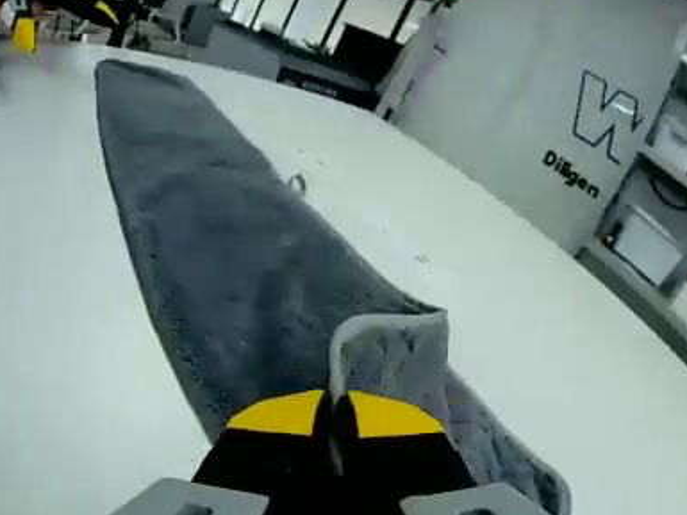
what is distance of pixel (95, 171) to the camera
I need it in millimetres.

It's roughly 251 mm from the lens.

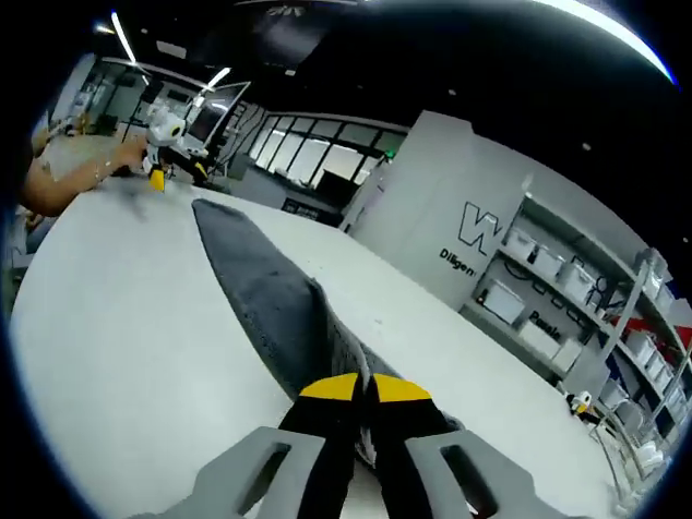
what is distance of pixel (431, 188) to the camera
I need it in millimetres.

It's roughly 2584 mm from the lens.

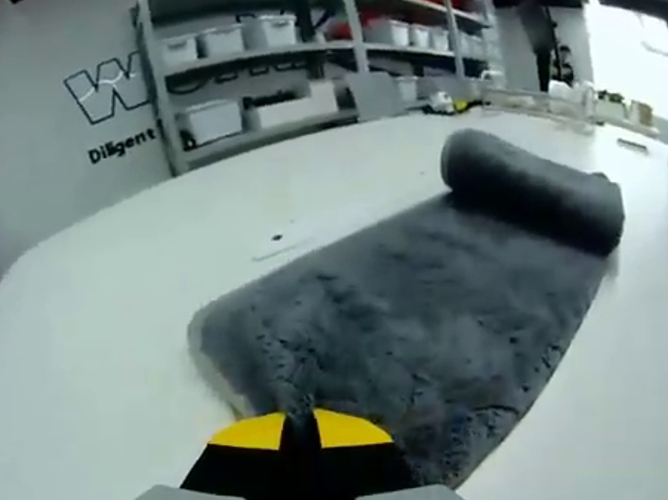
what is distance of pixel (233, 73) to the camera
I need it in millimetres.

It's roughly 2188 mm from the lens.

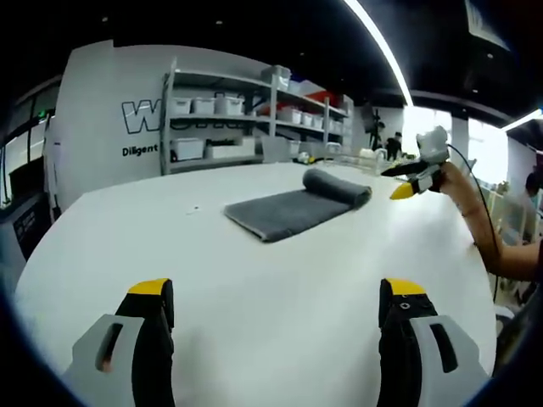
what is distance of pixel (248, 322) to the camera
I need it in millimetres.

It's roughly 133 mm from the lens.

